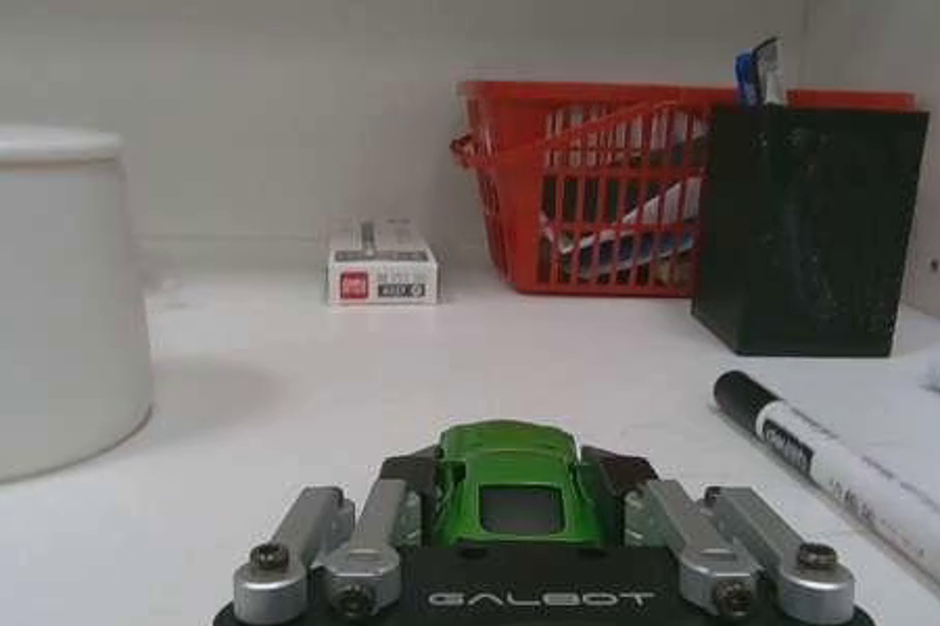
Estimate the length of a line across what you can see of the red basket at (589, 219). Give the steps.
Physical size ~ 11.3 cm
Opposite edges: (587, 296), (594, 83)
Apparent size = sqrt((594 - 587)**2 + (296 - 83)**2) = 213 px
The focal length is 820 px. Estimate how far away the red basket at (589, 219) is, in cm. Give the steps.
Distance from the camera = focal length * physical size / apparent size = 820 * 11.3 / 213 = 43.5 cm
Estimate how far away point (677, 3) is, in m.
0.555
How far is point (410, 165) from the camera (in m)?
0.565
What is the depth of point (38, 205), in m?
0.217
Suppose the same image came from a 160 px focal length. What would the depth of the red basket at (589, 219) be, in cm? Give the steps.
Distance from the camera = focal length * physical size / apparent size = 160 * 11.3 / 213 = 8.5 cm
